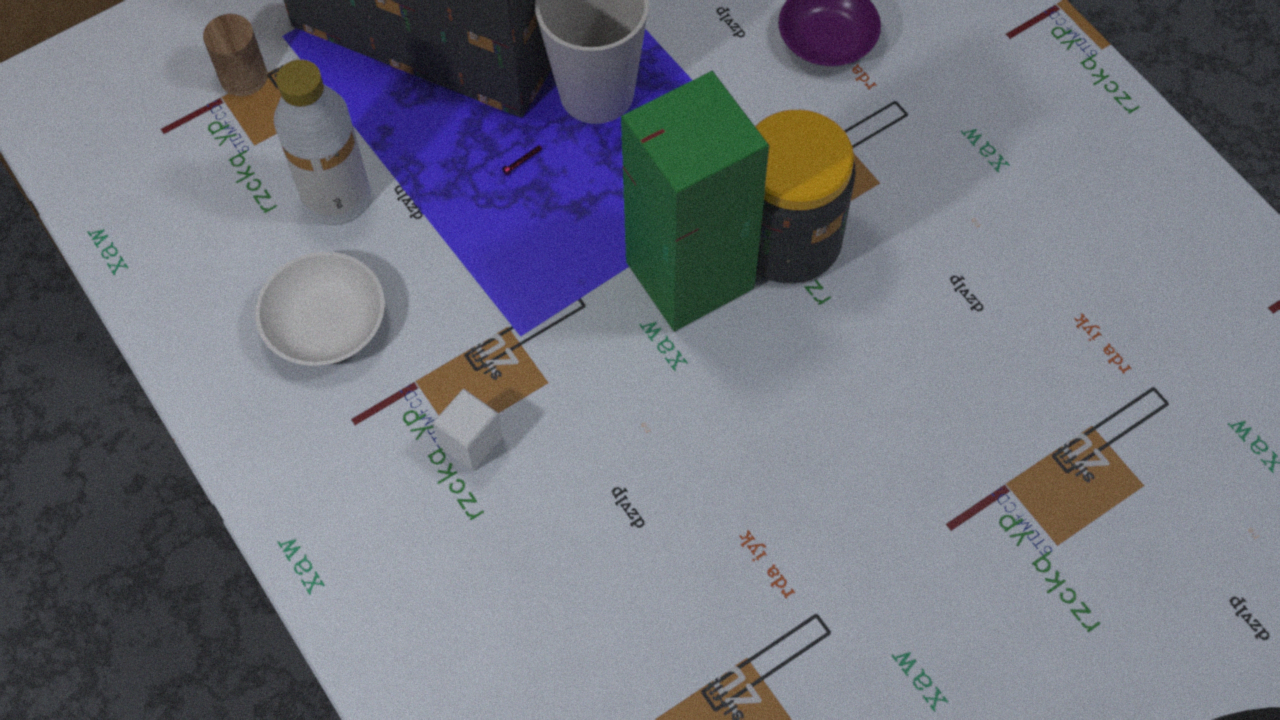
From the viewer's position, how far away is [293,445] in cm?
118.0

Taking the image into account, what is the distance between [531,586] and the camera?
1133mm

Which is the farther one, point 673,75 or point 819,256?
point 673,75

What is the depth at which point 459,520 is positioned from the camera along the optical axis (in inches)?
45.44

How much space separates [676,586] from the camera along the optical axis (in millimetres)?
1132

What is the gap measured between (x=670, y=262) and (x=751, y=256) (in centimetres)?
7.5

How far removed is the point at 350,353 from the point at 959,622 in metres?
0.459

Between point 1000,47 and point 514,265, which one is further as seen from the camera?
point 1000,47

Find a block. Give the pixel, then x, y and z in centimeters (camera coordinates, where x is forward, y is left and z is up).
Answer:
[468,429], at (113.7, 11.6, -4.7)

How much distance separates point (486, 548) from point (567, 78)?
0.355m

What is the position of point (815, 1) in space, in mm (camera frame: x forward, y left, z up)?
(1337, -140, 286)

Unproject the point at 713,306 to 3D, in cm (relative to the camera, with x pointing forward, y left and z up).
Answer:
(121.7, -5.3, 3.9)

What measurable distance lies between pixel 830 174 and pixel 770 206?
4.6 centimetres

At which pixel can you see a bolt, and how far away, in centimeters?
(521, 160), 127.7 centimeters

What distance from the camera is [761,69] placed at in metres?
1.320

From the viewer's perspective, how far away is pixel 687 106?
1.075m

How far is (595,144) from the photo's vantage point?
1290 mm

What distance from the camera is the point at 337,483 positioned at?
1167mm

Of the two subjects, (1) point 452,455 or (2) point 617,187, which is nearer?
(1) point 452,455
